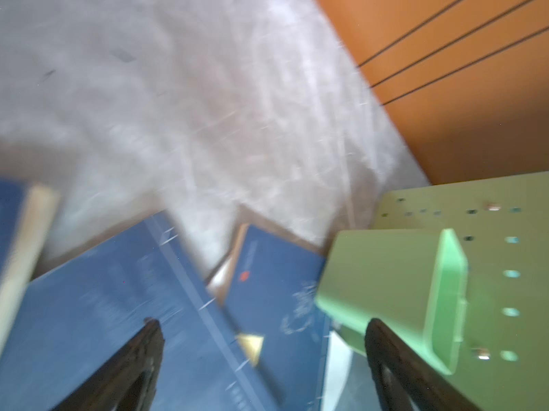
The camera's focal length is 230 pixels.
pixel (x=203, y=129) to the navy books at (x=115, y=320) straight line: 14.2 centimetres
the green cup at (x=389, y=284) depth from viewpoint: 18.5 centimetres
distance from the green cup at (x=389, y=284) to pixel (x=130, y=310): 18.4 centimetres
estimated depth of the navy books at (x=115, y=320): 13.5 centimetres
pixel (x=471, y=336) observed depth: 19.1 centimetres
pixel (x=434, y=39) depth (from camera): 29.1 centimetres
pixel (x=471, y=336) distance from pixel (x=434, y=39): 31.0 centimetres
pixel (x=458, y=304) observed depth: 19.9 centimetres
